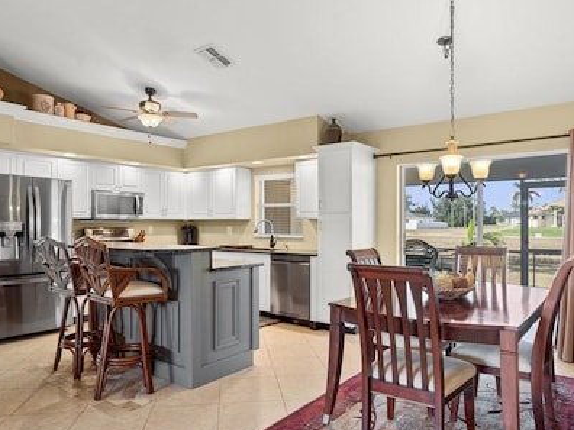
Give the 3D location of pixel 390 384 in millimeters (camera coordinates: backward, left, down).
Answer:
(-2224, -542, 888)

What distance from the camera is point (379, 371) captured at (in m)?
2.27

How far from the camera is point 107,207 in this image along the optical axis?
5.83m

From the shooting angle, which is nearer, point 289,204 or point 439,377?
point 439,377

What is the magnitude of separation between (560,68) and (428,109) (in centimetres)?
126

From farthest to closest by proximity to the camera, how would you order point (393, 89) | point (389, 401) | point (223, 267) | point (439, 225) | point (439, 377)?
point (439, 225), point (393, 89), point (223, 267), point (389, 401), point (439, 377)

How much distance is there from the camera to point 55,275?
360 centimetres

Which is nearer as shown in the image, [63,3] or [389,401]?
[389,401]

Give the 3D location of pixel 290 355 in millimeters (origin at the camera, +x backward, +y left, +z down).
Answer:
(-4099, -36, 1355)

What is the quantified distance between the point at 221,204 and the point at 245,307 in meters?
2.89

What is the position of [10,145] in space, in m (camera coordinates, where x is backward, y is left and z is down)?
(-4.69, 3.00, -0.75)

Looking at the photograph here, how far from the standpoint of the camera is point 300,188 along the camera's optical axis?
5.59 m

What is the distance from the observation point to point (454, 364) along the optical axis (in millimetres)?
2326

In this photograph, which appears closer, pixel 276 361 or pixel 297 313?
pixel 276 361

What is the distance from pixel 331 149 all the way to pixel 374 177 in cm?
72

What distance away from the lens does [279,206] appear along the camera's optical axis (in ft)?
20.3

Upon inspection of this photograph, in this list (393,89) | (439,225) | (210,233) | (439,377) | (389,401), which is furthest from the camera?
(210,233)

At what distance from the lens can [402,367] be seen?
2269mm

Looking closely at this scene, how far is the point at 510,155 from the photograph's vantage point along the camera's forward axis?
14.4ft

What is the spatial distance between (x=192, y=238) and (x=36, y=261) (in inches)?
99.4

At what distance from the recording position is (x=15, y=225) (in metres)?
4.60

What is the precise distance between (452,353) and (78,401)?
8.40ft

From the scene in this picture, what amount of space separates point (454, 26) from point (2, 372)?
4624 millimetres
